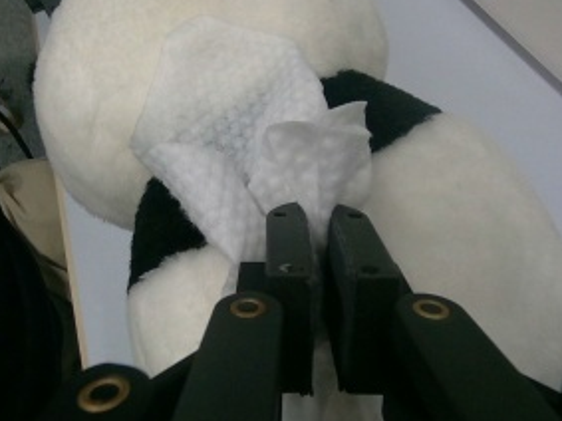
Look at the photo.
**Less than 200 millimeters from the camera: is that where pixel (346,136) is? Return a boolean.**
true

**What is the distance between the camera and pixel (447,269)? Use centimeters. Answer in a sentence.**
From where the picture was taken, pixel (447,269) is about 12 centimeters away.

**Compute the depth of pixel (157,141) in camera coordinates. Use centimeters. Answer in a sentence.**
Pixel (157,141) sits 15 centimeters from the camera.

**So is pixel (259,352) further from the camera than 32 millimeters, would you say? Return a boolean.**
true

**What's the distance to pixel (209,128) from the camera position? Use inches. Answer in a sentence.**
The z-distance from the camera to pixel (209,128) is 6 inches.

